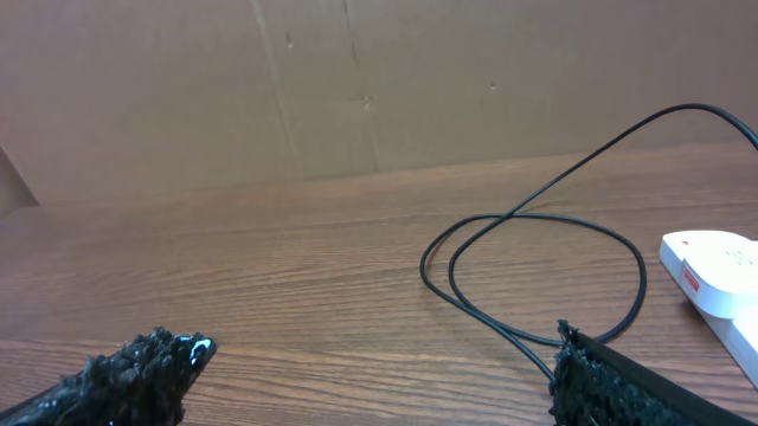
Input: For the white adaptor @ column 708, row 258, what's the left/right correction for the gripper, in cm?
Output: Right 23.5 centimetres
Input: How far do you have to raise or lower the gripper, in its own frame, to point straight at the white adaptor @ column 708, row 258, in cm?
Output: Down 7.1 centimetres
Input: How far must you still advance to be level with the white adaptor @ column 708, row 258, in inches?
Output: Roughly 6.3 inches
